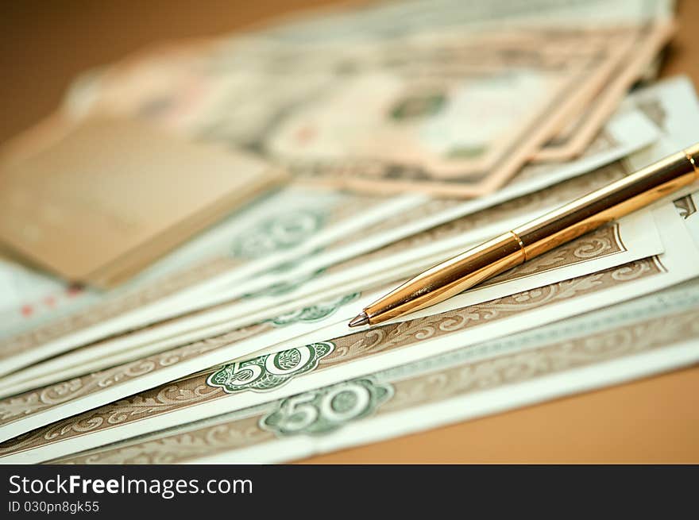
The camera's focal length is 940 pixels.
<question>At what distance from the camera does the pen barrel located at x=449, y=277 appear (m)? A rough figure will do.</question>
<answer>0.21</answer>
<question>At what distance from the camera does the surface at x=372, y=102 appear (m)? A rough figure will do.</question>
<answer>0.31</answer>
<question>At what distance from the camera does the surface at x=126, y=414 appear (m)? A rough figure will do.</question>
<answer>0.22</answer>
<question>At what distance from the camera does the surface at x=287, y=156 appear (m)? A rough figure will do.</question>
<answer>0.30</answer>
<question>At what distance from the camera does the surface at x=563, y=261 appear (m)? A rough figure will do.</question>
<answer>0.22</answer>
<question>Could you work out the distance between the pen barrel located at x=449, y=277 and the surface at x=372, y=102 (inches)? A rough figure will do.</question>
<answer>4</answer>
